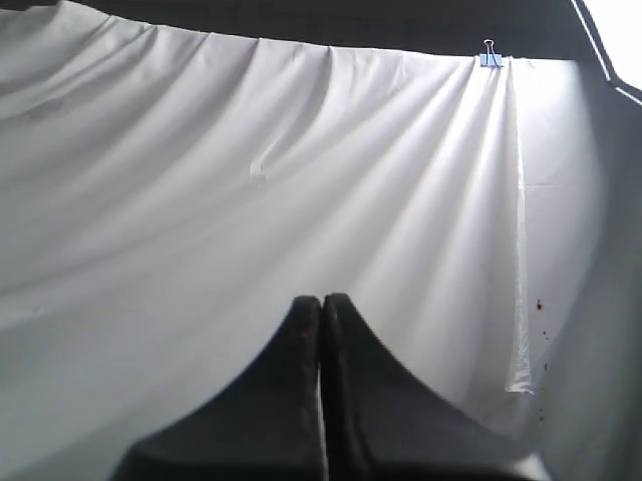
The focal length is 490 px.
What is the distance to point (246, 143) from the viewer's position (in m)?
1.016

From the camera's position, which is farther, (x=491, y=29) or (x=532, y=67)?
(x=491, y=29)

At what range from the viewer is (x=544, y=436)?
1091 millimetres

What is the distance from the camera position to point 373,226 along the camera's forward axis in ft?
3.388

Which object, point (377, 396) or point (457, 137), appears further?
point (457, 137)

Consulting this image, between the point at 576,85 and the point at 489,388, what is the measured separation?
0.758m

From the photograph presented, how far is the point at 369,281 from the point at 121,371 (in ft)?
1.605

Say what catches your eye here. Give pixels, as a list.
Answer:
- blue binder clip (490, 55)

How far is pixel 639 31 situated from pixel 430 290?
2.356ft

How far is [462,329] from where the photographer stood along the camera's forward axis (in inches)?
40.99

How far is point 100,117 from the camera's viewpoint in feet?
3.143

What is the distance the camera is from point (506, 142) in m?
1.149

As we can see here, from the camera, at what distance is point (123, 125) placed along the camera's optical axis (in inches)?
38.01

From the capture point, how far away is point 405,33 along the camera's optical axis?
2247mm

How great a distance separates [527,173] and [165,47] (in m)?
0.836

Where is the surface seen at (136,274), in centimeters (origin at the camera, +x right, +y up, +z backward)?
(-33.5, -10.3, -91.0)

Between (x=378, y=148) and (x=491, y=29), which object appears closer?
(x=378, y=148)

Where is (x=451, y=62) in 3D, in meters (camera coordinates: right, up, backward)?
(0.321, 0.377, -1.204)
